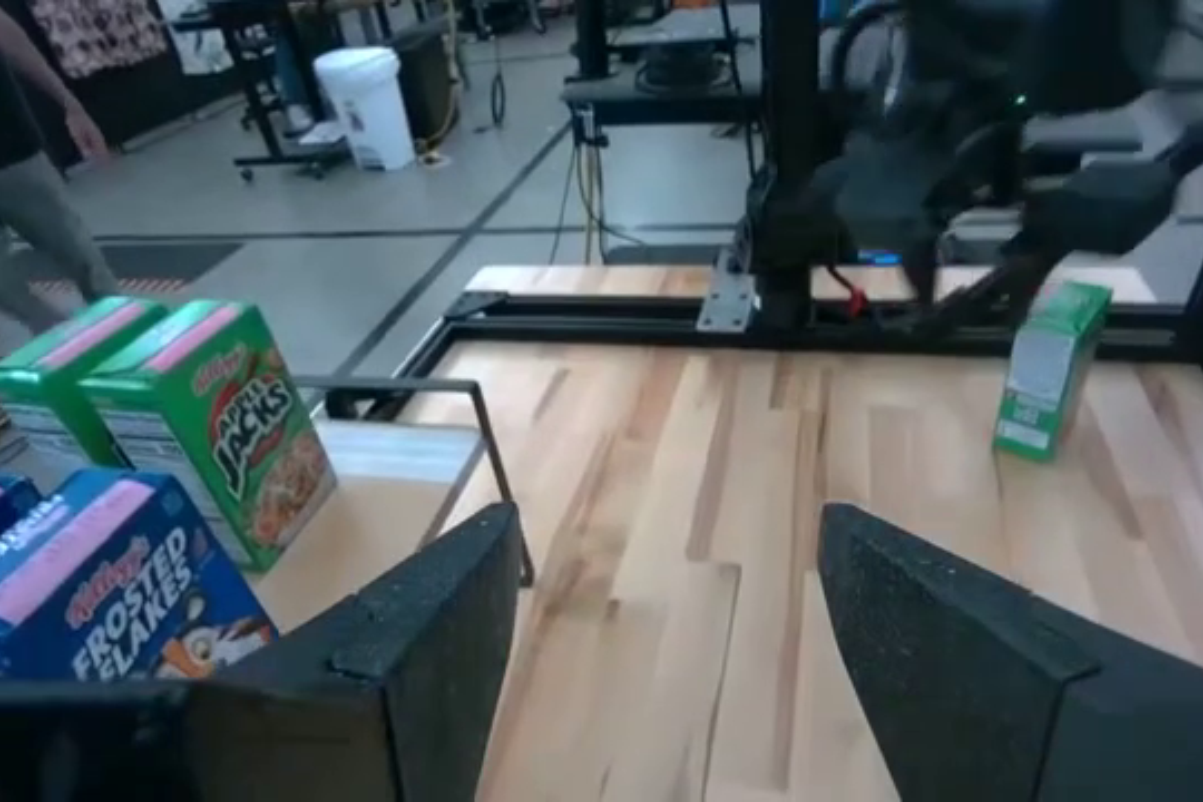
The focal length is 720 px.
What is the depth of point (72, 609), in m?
0.210
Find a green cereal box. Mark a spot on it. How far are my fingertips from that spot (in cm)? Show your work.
Where the fingertips would meet: at (672, 534), depth ≈ 11.0 cm
Green cereal box: at (194, 399), depth ≈ 32.0 cm
Ahead = object depth − fingertip depth = 32.0 − 11.0 = 21.0 cm
Right of the fingertips ≈ -19.3 cm
Down from the fingertips ≈ -2.3 cm
Total distance = √(ahead² + right² + down²) = √(21.0² + (-19.3)² + (-2.3)²) = 28.6 cm
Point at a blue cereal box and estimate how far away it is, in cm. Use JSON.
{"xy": [101, 598], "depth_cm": 21.9}
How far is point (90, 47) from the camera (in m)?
4.910
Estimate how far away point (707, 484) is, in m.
0.588
